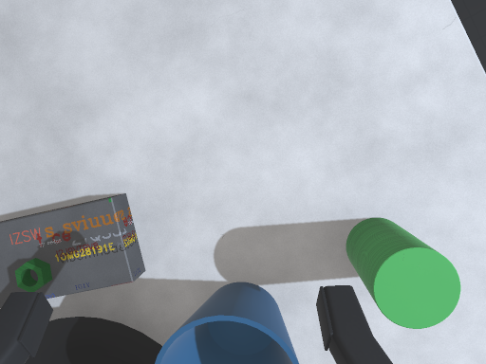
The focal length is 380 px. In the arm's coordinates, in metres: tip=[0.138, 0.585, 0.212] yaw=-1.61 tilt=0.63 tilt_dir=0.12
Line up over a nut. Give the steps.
Nut: pixel (27, 278)
Where the gripper would land, going straight down: (237, 213)
Gap right in the image ≈ -0.145 m
Gap up in the image ≈ -0.041 m
Image right, in the arm's axes = (cos(yaw), sin(yaw)) = (cos(-1.61), sin(-1.61)) = (-0.039, -0.999)
Image up, in the arm's axes = (-sin(yaw), cos(yaw)) = (0.999, -0.039)
Move = gap right · image right + gap up · image up = -0.145 · (-0.039, -0.999) + (-0.041) · (0.999, -0.039) = (-0.035, 0.146) m
Target = tip + move = (0.138, 0.585) + (-0.035, 0.146) = (0.103, 0.731) m
Length of the move = √((-0.035)² + 0.146²) = 0.150 m
Lined up before the move (within 0.02 m)? 0.150 ≥ 0.02, so no
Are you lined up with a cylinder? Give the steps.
Cylinder: pixel (402, 274)
Where the gripper would land, going straight down: (237, 213)
Gap right in the image ≈ 0.093 m
Gap up in the image ≈ -0.015 m
Image right, in the arm's axes = (cos(yaw), sin(yaw)) = (cos(-1.61), sin(-1.61)) = (-0.039, -0.999)
Image up, in the arm's axes = (-sin(yaw), cos(yaw)) = (0.999, -0.039)
Move = gap right · image right + gap up · image up = 0.093 · (-0.039, -0.999) + (-0.015) · (0.999, -0.039) = (-0.019, -0.092) m
Target = tip + move = (0.138, 0.585) + (-0.019, -0.092) = (0.119, 0.493) m
Length of the move = √((-0.019)² + (-0.092)²) = 0.094 m
Lined up (within 0.02 m)? 0.094 ≥ 0.02, so no
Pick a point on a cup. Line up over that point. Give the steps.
Cup: pixel (232, 335)
Where the gripper would land, going straight down: (237, 213)
Gap right in the image ≈ -0.004 m
Gap up in the image ≈ -0.090 m
Image right, in the arm's axes = (cos(yaw), sin(yaw)) = (cos(-1.61), sin(-1.61)) = (-0.039, -0.999)
Image up, in the arm's axes = (-sin(yaw), cos(yaw)) = (0.999, -0.039)
Move = gap right · image right + gap up · image up = -0.004 · (-0.039, -0.999) + (-0.090) · (0.999, -0.039) = (-0.090, 0.008) m
Target = tip + move = (0.138, 0.585) + (-0.090, 0.008) = (0.048, 0.593) m
Length of the move = √((-0.090)² + 0.008²) = 0.090 m
Lined up before the move (within 0.02 m)? 0.090 ≥ 0.02, so no
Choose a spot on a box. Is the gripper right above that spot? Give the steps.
Box: pixel (73, 247)
Where the gripper would land, going straight down: (237, 213)
Gap right in the image ≈ -0.111 m
Gap up in the image ≈ -0.020 m
Image right, in the arm's axes = (cos(yaw), sin(yaw)) = (cos(-1.61), sin(-1.61)) = (-0.039, -0.999)
Image up, in the arm's axes = (-sin(yaw), cos(yaw)) = (0.999, -0.039)
Move = gap right · image right + gap up · image up = -0.111 · (-0.039, -0.999) + (-0.020) · (0.999, -0.039) = (-0.016, 0.112) m
Target = tip + move = (0.138, 0.585) + (-0.016, 0.112) = (0.122, 0.697) m
Length of the move = √((-0.016)² + 0.112²) = 0.113 m
Lined up (within 0.02 m)? 0.113 ≥ 0.02, so no
